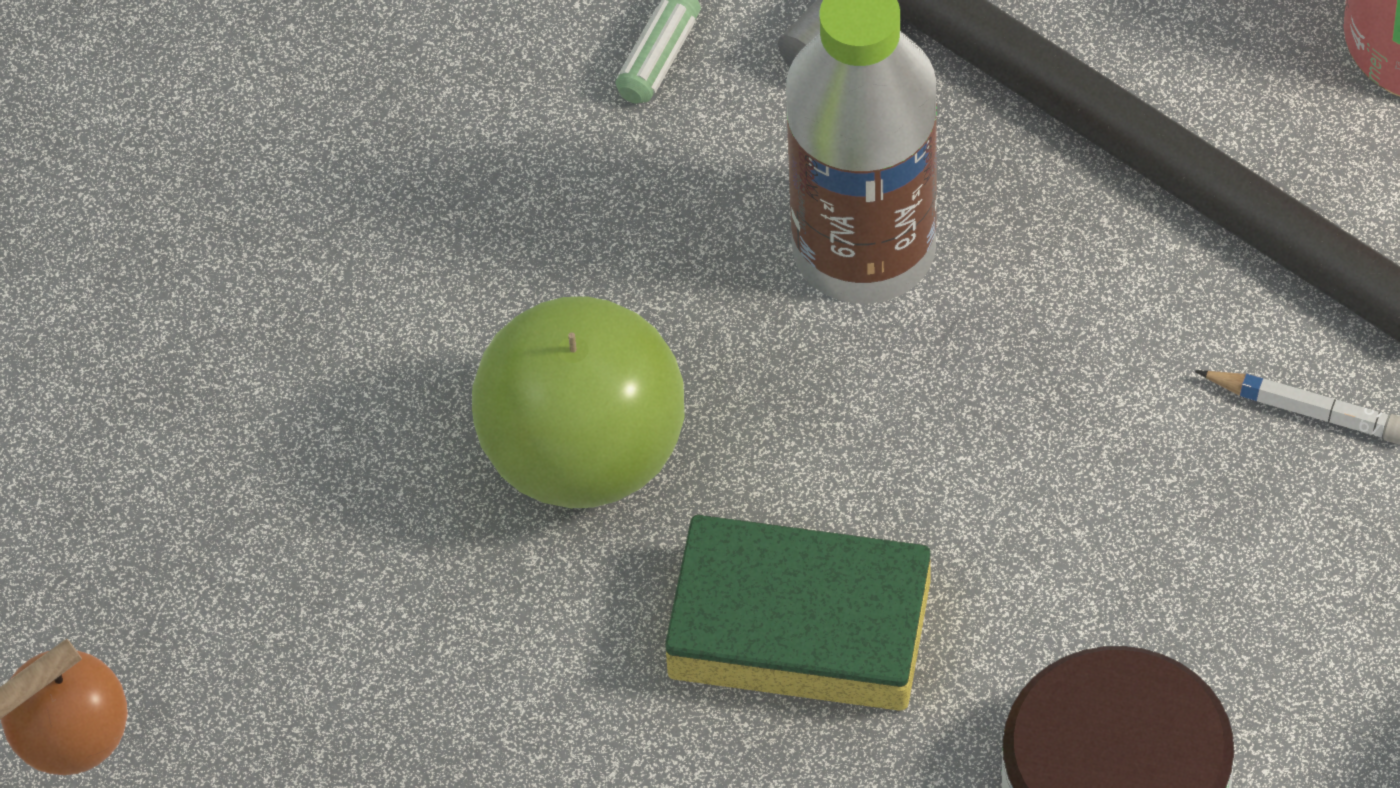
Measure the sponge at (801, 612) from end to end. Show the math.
Real size ≈ 9.4 cm
Edges: (675, 595), (921, 629)
Size in the image = √((921 - 675)² + (629 - 595)²) = 248 px
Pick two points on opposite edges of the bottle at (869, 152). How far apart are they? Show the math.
Real size ≈ 5.6 cm
Edges: (788, 152), (935, 152)
Size in the image = 935 - 788 = 147 px
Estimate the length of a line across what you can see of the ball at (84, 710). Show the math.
Real size ≈ 4.1 cm
Edges: (26, 762), (118, 681)
Size in the image = √((118 - 26)² + (762 - 681)²) = 123 px
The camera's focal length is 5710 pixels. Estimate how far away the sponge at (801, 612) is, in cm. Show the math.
Depth = focal length × real size / size in the image = 5710 × 9.4 / 248 = 216.4 cm
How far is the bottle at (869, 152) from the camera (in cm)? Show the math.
Depth = focal length × real size / size in the image = 5710 × 5.6 / 147 = 217.5 cm
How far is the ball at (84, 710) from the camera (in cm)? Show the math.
Depth = focal length × real size / size in the image = 5710 × 4.1 / 123 = 190.3 cm
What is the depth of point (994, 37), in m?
2.277
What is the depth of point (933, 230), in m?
2.233
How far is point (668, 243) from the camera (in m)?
2.259
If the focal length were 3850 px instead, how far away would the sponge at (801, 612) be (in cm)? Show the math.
Depth = focal length × real size / size in the image = 3850 × 9.4 / 248 = 145.9 cm
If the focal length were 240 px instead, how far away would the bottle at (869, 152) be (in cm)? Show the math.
Depth = focal length × real size / size in the image = 240 × 5.6 / 147 = 9.1 cm
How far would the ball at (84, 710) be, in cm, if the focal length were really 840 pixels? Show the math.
Depth = focal length × real size / size in the image = 840 × 4.1 / 123 = 28.0 cm
